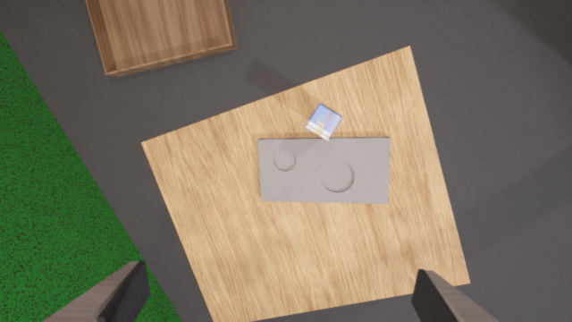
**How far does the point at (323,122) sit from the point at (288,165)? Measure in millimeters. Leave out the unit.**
100

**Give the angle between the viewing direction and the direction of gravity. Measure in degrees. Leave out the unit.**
15

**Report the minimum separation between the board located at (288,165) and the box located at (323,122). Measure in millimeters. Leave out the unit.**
5

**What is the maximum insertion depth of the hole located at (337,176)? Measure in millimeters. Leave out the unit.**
4

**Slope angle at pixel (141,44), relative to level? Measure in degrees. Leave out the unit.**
0

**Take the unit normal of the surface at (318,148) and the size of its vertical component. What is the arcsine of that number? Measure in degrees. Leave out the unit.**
90

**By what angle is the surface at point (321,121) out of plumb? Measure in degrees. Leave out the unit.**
90

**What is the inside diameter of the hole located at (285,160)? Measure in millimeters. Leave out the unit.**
26

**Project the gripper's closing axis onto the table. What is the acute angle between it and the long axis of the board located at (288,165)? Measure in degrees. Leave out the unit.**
4

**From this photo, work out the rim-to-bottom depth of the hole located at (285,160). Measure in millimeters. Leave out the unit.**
4

